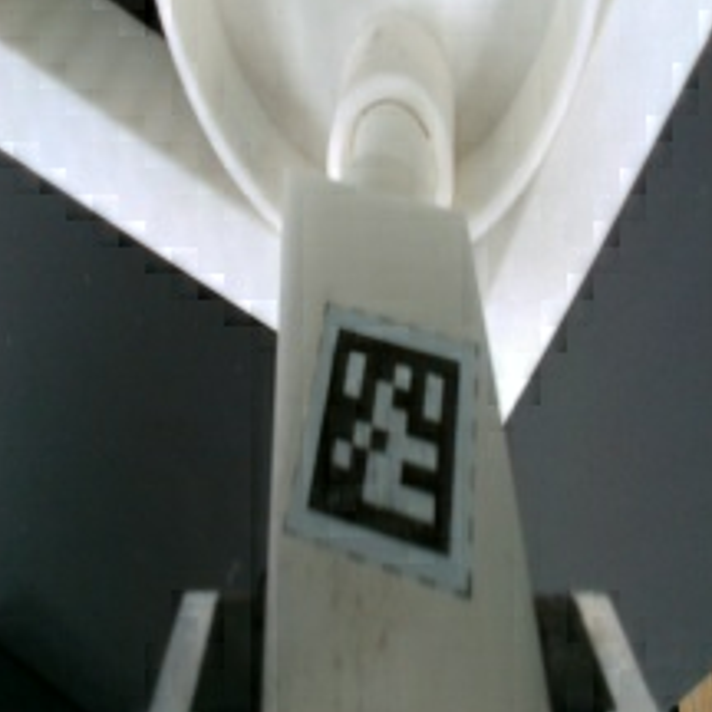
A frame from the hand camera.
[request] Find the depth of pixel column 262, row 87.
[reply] 15.0 cm
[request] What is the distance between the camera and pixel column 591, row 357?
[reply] 18.4 cm
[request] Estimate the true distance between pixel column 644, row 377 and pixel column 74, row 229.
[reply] 20.9 cm
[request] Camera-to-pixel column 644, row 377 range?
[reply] 18.5 cm
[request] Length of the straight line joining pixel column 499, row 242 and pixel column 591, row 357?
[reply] 6.4 cm
